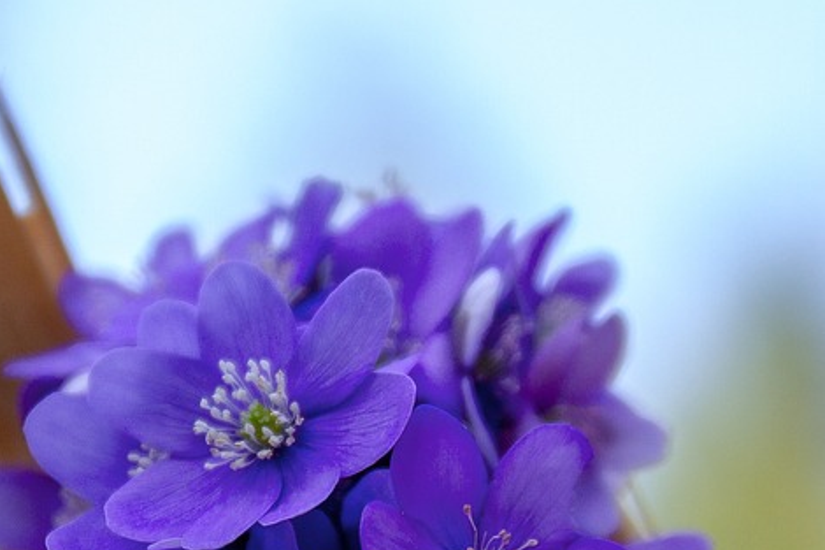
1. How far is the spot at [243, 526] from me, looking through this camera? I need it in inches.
Approx. 6in.
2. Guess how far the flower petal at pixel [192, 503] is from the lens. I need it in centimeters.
Approx. 16cm.
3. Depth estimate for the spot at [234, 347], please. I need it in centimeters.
Approx. 17cm.
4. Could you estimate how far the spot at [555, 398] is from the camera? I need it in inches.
Approx. 8in.
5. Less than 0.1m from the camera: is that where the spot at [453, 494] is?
No.
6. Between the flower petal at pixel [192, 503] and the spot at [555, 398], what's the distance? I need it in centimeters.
Approx. 5cm.
